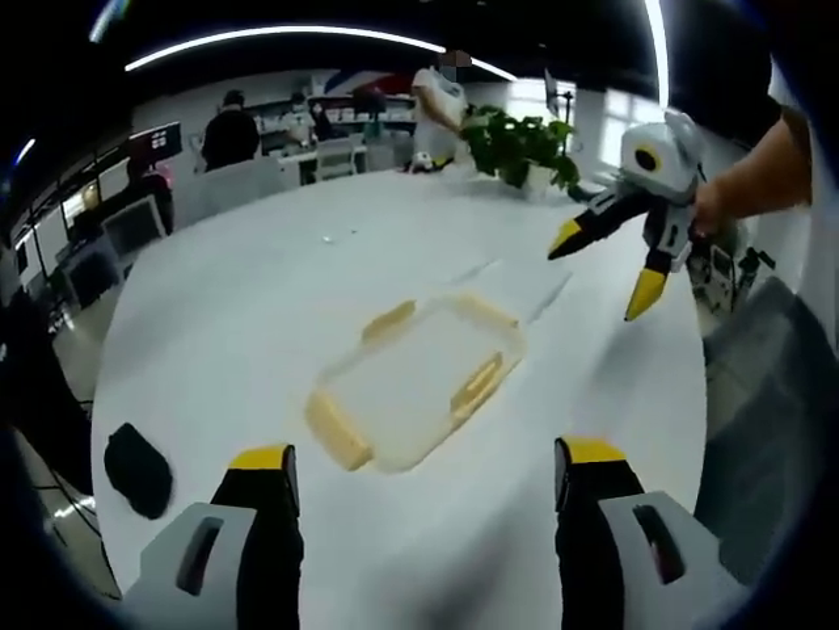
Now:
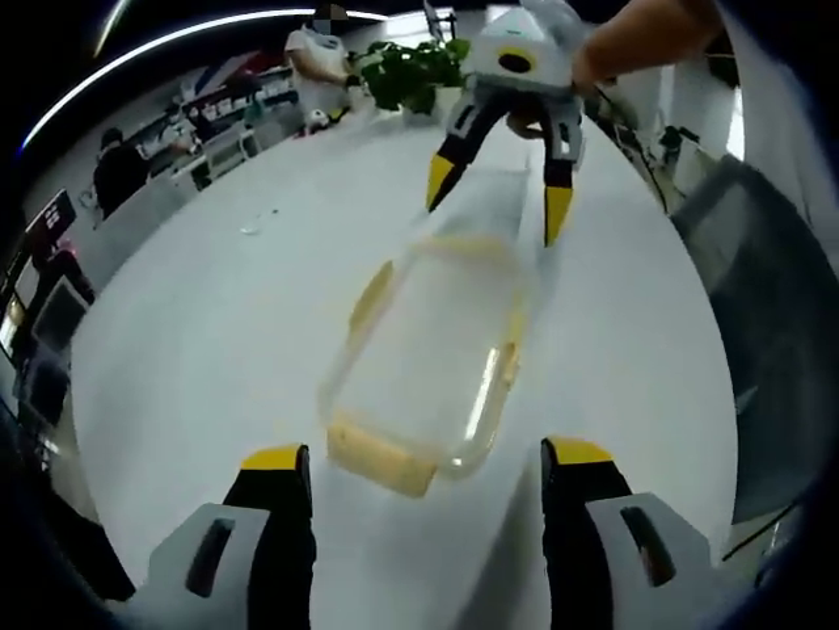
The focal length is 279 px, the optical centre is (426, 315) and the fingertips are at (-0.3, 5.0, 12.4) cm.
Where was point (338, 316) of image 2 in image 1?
[355, 325]
